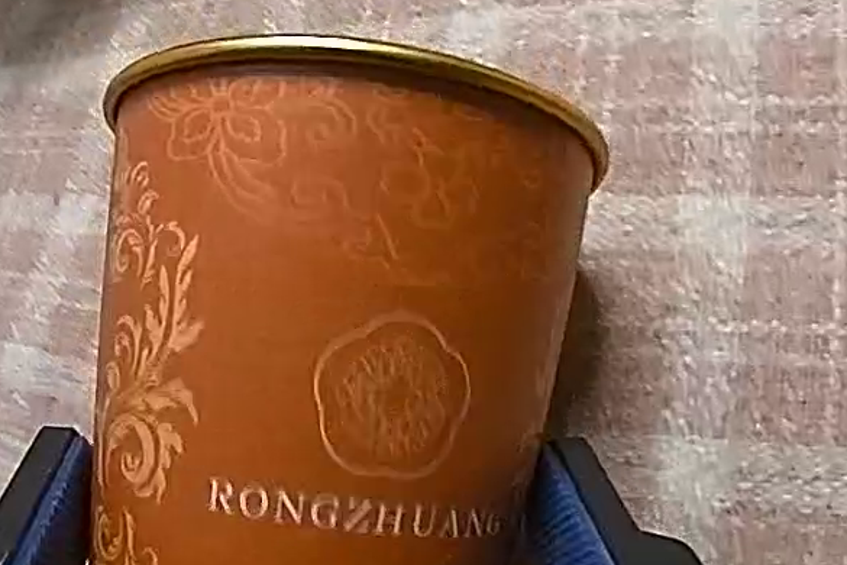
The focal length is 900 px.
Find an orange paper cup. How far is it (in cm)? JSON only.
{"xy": [349, 419], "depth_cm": 9.4}
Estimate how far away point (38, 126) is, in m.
0.231
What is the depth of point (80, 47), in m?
0.234
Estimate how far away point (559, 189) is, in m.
0.106
